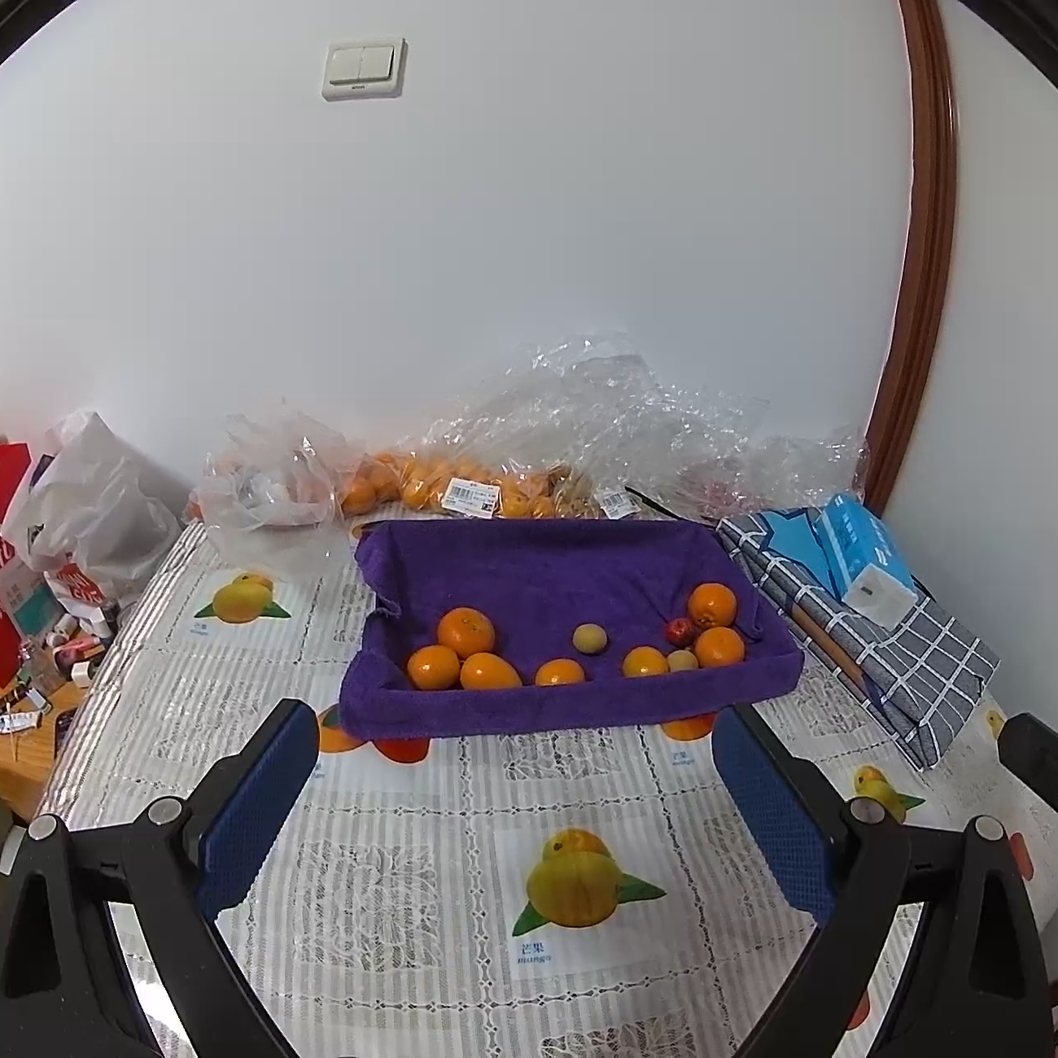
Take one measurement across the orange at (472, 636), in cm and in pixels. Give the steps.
True span: about 4.2 cm
Edge pixels: (443, 615), (490, 650)
Apparent span = sqrt((490 - 443)^2 + (650 - 615)^2) = 59 px
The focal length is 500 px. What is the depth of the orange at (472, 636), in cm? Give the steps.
Distance = focal length * true span / apparent span = 500 * 4.2 / 59 = 35.6 cm
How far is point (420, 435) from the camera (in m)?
0.571
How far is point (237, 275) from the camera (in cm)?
44.6
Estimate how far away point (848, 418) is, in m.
0.644
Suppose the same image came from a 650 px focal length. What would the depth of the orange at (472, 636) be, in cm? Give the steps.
Distance = focal length * true span / apparent span = 650 * 4.2 / 59 = 46.3 cm
